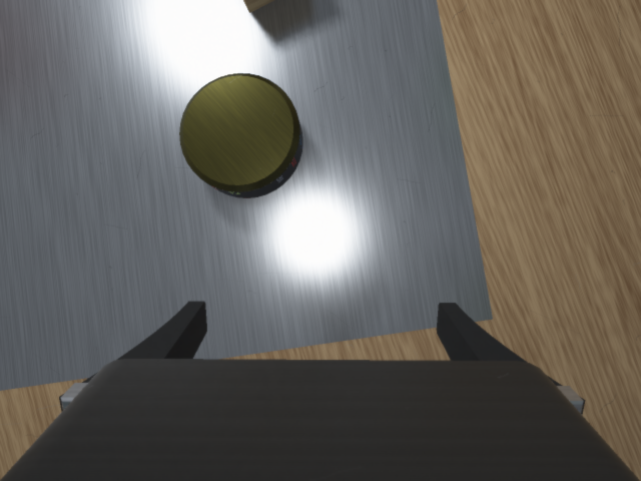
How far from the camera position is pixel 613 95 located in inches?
12.45

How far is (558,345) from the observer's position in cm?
30.7

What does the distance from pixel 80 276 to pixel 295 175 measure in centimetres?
18.3

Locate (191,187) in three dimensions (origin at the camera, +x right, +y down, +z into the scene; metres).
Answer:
(-0.099, -0.041, 0.325)

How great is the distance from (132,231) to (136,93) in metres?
0.11

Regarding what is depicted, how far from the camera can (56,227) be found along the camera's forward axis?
0.33 meters

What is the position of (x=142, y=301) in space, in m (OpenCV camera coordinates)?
(-0.136, 0.046, 0.322)

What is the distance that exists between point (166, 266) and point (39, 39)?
21.1 cm

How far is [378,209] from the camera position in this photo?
1.044 ft

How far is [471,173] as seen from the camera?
31.7 cm

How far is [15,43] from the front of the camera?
0.34 m

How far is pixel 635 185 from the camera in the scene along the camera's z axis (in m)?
0.31

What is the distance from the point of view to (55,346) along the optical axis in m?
0.32

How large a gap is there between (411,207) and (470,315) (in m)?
0.09
